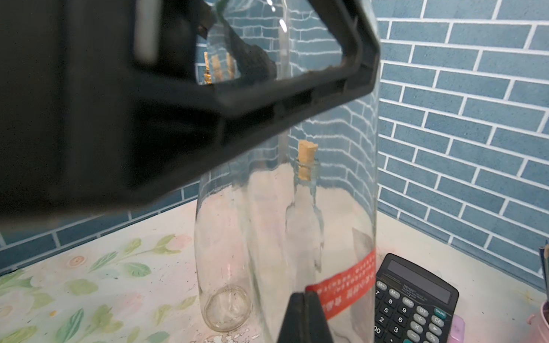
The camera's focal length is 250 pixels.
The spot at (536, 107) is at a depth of 394 millimeters.
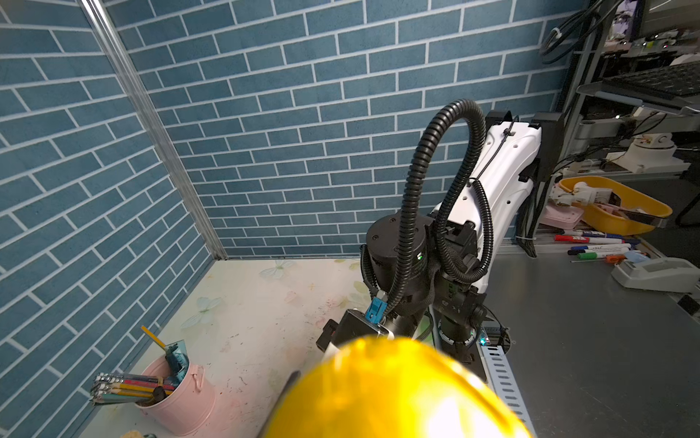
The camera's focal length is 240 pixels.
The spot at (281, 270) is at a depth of 799 millimeters.
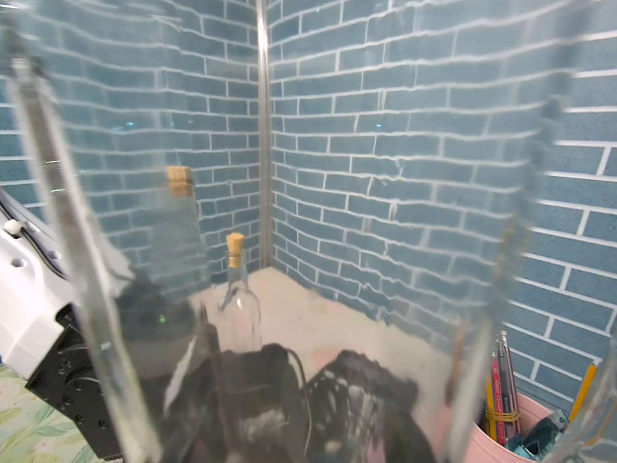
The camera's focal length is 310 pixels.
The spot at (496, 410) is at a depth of 349 millimeters.
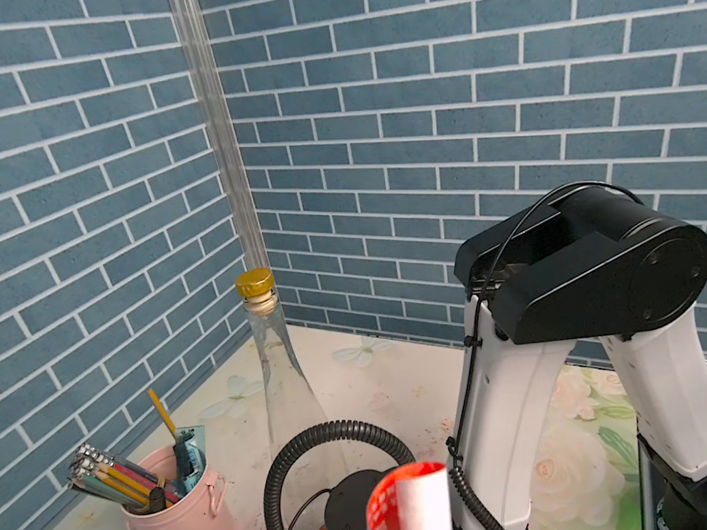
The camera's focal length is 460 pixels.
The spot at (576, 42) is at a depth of 574 millimeters.
